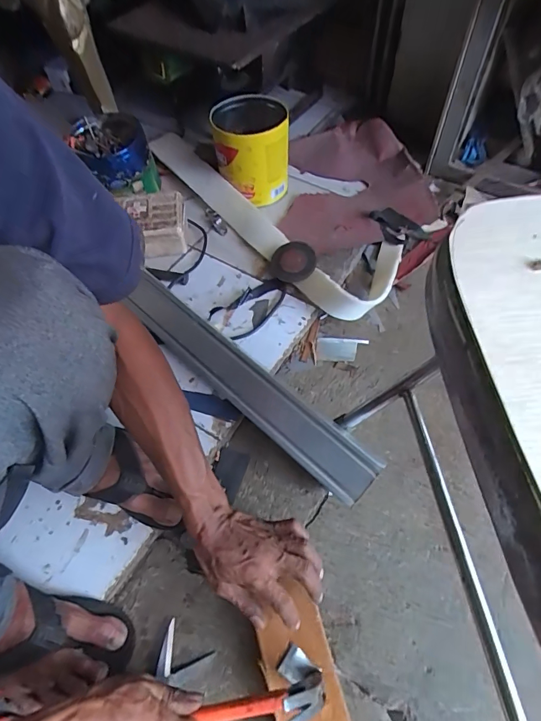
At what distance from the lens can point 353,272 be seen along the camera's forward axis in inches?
31.36

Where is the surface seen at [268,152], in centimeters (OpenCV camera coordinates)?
(-0.5, -38.3, 74.3)

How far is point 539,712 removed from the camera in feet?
1.447

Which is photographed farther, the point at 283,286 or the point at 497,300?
the point at 283,286

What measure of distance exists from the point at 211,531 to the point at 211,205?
2.100 feet

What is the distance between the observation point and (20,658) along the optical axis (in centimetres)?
45.6

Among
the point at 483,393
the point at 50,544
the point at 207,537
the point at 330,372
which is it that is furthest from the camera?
the point at 330,372

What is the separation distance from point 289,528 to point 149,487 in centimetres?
20.0

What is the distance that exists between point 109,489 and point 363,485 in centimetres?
33.2

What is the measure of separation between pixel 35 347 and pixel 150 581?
43.7cm

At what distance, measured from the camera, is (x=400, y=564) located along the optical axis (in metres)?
0.521

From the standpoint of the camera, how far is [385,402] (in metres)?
0.517

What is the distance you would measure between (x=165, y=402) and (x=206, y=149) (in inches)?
29.33

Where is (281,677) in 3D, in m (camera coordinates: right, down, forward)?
(0.012, 0.347, 0.441)

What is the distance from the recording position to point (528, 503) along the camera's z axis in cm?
16.4

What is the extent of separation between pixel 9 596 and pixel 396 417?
543 millimetres

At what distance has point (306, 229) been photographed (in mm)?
835

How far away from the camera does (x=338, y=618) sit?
1.615ft

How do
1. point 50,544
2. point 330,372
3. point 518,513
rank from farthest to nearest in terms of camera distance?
point 330,372, point 50,544, point 518,513

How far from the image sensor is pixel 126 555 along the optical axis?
534mm

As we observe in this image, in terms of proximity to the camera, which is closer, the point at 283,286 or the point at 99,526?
the point at 99,526

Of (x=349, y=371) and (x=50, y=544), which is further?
(x=349, y=371)

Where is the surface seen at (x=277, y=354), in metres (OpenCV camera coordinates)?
(0.012, -0.010, 0.679)
